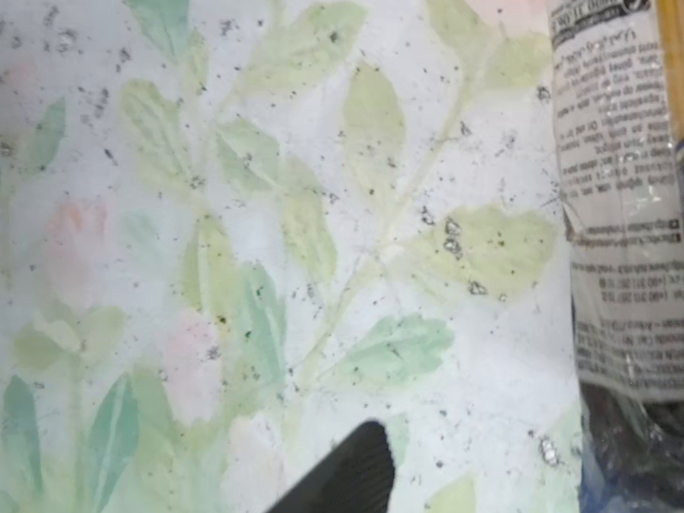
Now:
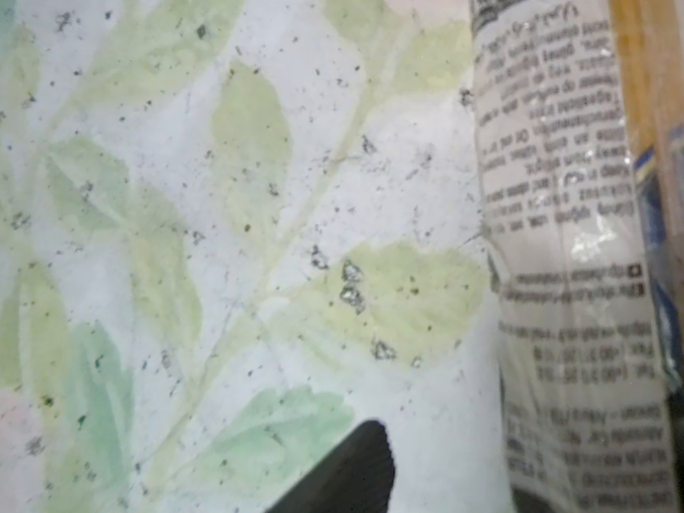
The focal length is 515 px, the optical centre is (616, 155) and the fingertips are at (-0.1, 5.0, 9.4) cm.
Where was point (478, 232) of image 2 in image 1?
[551, 198]
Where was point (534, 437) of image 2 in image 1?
[598, 343]
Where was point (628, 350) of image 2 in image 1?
[668, 280]
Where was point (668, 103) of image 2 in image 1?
out of view
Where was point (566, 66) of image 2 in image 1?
[626, 75]
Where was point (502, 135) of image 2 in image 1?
[577, 125]
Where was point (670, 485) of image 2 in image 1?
out of view
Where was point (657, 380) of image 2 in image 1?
out of view
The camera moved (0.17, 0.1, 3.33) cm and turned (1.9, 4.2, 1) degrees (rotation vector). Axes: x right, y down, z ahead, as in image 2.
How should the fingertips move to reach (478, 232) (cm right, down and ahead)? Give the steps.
Same point in image 1: (551, 198)
Lens distortion: small
Corrected for the turn = (551, 198) rotated by (-1.9, -4.2, -1) degrees = (513, 217)
Parallax in x = 513 - 478 = 35 px
Pixels from centre = 513 - 616 = -103 px
Depth = (focal length * move right - pixels from centre * move ahead) / parallax = (515 * 0.17 - (-103) * 3.33) / 35 = (87.55 - (-342.99)) / 35 = 430.54 / 35 = 12.3 cm
Right of the camera = (x - centre x) * depth / focal length = (478 - 616) * 12.3 / 515 = -3.3 cm
Down from the camera = (y - centre y) * depth / focal length = (232 - 155) * 12.3 / 515 = 1.8 cm
From the fingertips = (right, down, depth) - fingertips = (-3.3, 1.8, 12.3) - (-0.1, 5.0, 9.4) = (-3.2, -3.2, 2.9) cm
Between the fingers? no
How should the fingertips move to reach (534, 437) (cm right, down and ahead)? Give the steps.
Same point in image 1: (598, 343)
Lens distortion: small
Corrected for the turn = (598, 343) rotated by (-1.9, -4.2, -1) degrees = (563, 364)
Parallax in y = 364 - 437 = -73 px
Pixels from centre = 364 - 155 = 209 px
Depth = (focal length * move down - pixels from centre * move ahead) / parallax = (515 * 0.1 - 209 * 3.33) / (-73) = (51.5 - 695.97) / (-73) = -644.47 / (-73) = 8.8 cm
Right of the camera: about -1.4 cm
Down from the camera: about 4.5 cm
From the fingertips = (right, down, depth) - fingertips = (-1.4, 4.5, 8.8) - (-0.1, 5.0, 9.4) = (-1.3, -0.5, -0.6) cm
Between the fingers? yes
